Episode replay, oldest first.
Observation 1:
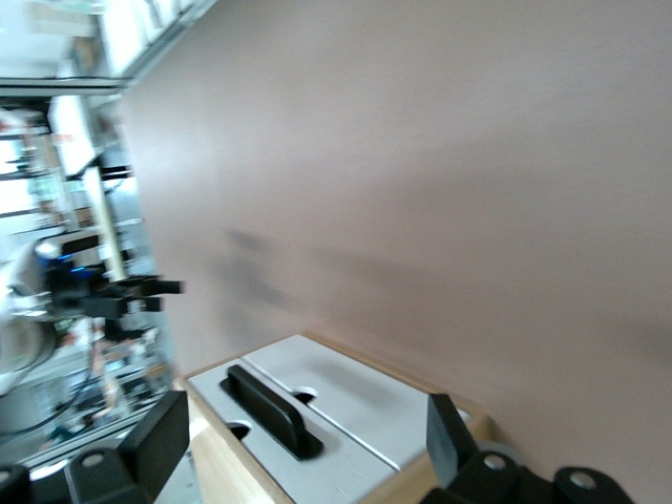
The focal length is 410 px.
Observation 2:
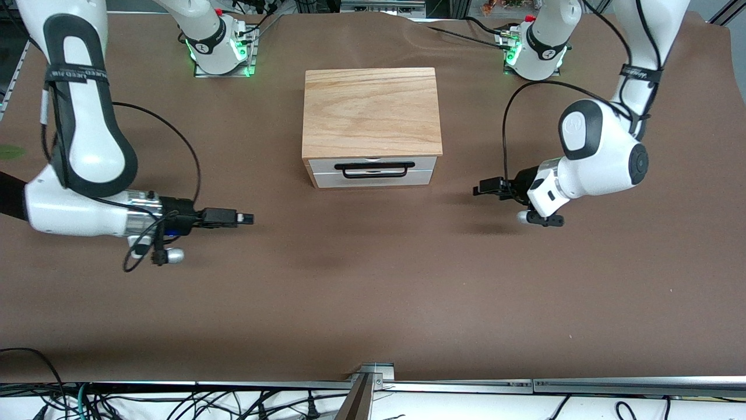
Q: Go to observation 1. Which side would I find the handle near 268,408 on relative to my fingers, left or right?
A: left
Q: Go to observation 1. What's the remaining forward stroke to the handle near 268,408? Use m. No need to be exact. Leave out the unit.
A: 0.23
